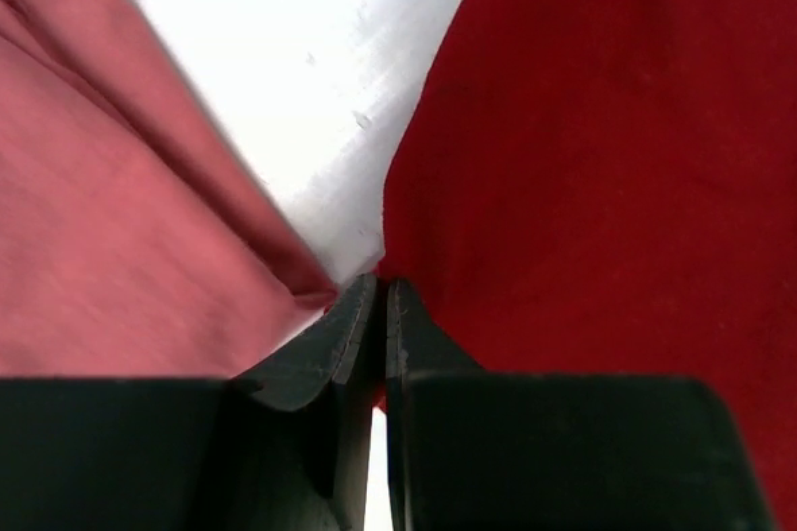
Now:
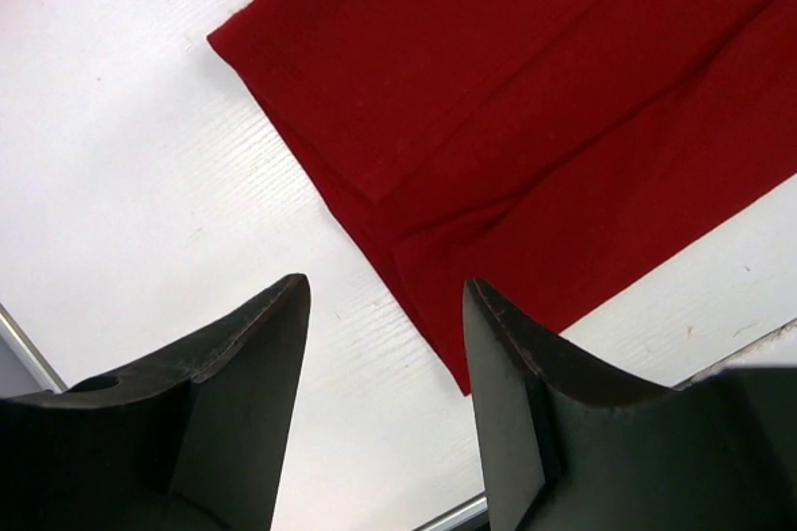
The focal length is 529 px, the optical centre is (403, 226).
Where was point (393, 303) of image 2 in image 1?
out of view
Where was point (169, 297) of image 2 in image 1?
out of view
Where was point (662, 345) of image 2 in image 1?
out of view
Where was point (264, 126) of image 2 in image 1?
out of view
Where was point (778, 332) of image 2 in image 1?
out of view
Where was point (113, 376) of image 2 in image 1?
on the gripper
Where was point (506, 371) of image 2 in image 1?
on the gripper
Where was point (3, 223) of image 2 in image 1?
out of view
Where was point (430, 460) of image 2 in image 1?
out of view
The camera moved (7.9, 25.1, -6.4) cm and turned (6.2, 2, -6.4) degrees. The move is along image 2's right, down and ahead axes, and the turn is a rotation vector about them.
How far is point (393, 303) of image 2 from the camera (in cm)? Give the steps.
Same point in image 1: out of view, so can't triangulate
Depth ≈ 31.7 cm
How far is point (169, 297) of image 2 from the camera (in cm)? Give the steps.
Same point in image 1: out of view, so can't triangulate
Depth ≈ 32.5 cm
